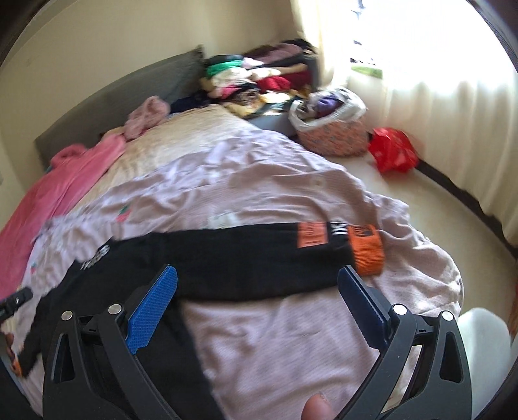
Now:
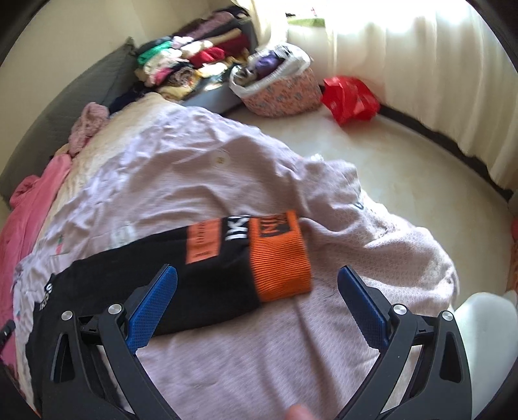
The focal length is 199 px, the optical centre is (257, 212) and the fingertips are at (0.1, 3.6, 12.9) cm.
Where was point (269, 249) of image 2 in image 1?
[361, 243]
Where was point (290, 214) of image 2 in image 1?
[371, 226]
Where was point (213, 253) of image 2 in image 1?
[323, 241]
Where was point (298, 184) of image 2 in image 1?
[377, 209]
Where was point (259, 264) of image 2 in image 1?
[357, 250]
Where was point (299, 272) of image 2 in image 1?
[378, 258]
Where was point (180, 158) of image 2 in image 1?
[282, 173]
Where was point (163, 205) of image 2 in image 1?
[267, 204]
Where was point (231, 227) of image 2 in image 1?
[334, 227]
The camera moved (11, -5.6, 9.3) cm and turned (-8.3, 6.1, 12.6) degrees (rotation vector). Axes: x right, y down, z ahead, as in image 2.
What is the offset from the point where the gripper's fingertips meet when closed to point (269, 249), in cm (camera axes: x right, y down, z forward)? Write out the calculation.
In image 1: (361, 243)
Lens distortion: too large to triangulate
Depth by eye ~ 17.2 cm
Right of the camera = (x - centre x) * depth / focal length = (269 - 257) * 17.2 / 199 = 1.0 cm
Down from the camera = (y - centre y) * depth / focal length = (249 - 212) * 17.2 / 199 = 3.2 cm
From the fingertips = (right, down, depth) - fingertips = (1.0, 3.2, 17.2) - (0.1, 3.6, 12.9) = (0.9, -0.4, 4.3) cm
Is that point where the fingertips would close? no
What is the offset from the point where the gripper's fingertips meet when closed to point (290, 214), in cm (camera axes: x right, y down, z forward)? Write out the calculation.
In image 1: (371, 226)
Lens distortion: too large to triangulate
Depth by eye ~ 19.1 cm
Right of the camera = (x - centre x) * depth / focal length = (290 - 257) * 19.1 / 199 = 3.2 cm
Down from the camera = (y - centre y) * depth / focal length = (214 - 212) * 19.1 / 199 = 0.2 cm
From the fingertips = (right, down, depth) - fingertips = (3.2, 0.2, 19.1) - (0.1, 3.6, 12.9) = (3.1, -3.4, 6.2) cm
Is that point where the fingertips would close? no
